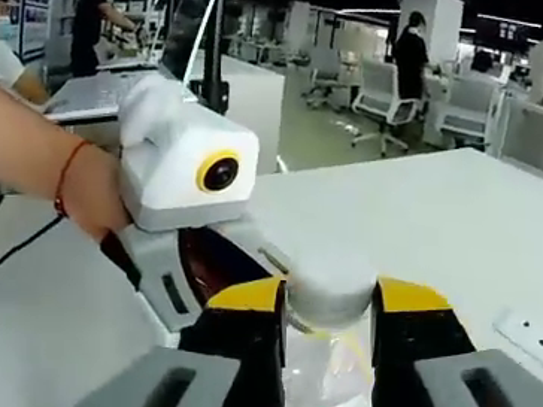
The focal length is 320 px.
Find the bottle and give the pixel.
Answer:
[325, 366]

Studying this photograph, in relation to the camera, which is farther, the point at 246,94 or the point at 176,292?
the point at 246,94

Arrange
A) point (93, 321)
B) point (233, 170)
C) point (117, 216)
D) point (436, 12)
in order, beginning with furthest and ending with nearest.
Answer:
point (436, 12), point (93, 321), point (117, 216), point (233, 170)

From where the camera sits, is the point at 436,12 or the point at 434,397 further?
the point at 436,12

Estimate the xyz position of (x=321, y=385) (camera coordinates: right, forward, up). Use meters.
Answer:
(0.034, 0.229, -0.154)

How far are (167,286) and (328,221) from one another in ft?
1.12

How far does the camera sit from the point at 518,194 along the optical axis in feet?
1.80

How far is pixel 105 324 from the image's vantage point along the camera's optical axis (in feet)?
0.86

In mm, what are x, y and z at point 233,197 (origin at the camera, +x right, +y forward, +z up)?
(-22, 185, 3)

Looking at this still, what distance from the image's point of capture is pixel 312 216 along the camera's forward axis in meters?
0.47

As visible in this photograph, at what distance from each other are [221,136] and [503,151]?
1.55 m

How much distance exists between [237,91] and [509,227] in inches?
66.02

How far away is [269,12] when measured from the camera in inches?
182.37

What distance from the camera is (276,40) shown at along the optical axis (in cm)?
483.2

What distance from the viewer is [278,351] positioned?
0.258 ft

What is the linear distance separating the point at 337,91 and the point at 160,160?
4.47 metres

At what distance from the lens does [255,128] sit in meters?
2.00

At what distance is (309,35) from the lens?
15.200 feet
